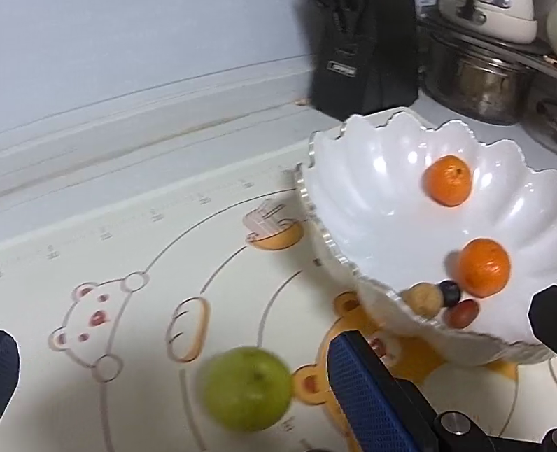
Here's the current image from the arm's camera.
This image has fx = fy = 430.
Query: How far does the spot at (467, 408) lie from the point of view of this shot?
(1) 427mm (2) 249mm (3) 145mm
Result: (2) 249mm
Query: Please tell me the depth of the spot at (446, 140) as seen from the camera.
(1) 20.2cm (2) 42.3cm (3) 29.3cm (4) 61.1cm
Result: (2) 42.3cm
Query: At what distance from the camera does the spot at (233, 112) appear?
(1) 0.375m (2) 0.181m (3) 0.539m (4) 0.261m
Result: (3) 0.539m
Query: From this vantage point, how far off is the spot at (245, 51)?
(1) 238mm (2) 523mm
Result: (2) 523mm
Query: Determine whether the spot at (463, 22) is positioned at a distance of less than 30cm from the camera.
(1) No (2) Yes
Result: (1) No
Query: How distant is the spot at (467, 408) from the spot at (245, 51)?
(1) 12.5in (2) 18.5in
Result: (2) 18.5in
